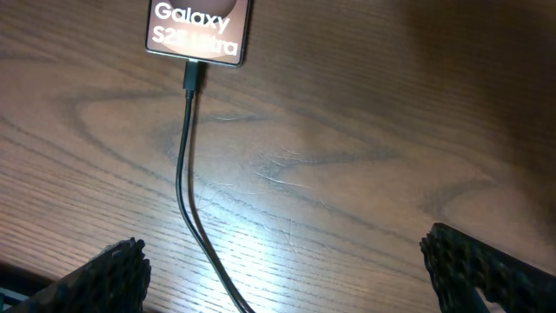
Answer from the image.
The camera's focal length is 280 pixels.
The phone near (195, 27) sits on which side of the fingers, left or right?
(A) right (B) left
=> (B) left
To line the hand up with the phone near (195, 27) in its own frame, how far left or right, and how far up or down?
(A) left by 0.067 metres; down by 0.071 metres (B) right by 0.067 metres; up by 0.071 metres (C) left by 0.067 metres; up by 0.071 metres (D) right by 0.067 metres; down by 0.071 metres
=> (C) left by 0.067 metres; up by 0.071 metres
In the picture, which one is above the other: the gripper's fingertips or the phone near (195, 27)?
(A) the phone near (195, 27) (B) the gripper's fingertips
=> (A) the phone near (195, 27)
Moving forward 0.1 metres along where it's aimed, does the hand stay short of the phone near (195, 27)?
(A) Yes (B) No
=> (A) Yes
